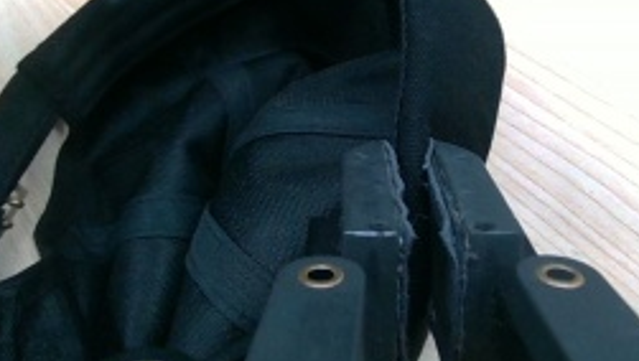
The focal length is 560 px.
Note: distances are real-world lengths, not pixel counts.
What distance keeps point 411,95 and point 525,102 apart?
130 millimetres

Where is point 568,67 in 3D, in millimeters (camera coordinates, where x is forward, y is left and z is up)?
(238, -112, 51)

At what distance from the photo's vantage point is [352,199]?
88 millimetres

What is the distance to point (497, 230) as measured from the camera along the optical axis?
7.5cm

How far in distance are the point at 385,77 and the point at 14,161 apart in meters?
0.135

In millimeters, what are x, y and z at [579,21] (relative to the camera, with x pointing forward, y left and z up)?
(258, -127, 78)

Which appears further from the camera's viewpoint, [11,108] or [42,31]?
[42,31]

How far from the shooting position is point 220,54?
0.217 m

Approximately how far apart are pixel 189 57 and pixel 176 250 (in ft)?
0.268

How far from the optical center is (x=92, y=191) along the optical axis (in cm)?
20.1

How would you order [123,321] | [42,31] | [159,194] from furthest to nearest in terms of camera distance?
[42,31] > [159,194] > [123,321]

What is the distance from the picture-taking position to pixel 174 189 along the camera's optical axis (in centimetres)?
18.8

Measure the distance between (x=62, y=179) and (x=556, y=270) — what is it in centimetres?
18.7

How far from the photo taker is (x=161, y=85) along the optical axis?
216 millimetres

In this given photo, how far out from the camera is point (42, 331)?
0.554ft

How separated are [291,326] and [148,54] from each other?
17.8 centimetres

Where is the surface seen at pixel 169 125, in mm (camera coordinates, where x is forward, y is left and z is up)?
(206, 54, 20)

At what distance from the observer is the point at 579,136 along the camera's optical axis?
0.214 m

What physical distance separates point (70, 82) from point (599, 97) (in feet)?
0.692

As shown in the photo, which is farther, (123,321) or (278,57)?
(278,57)

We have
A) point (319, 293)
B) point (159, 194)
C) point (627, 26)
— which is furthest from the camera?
point (627, 26)

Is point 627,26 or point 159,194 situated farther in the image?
point 627,26

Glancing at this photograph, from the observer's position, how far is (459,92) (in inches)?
5.25
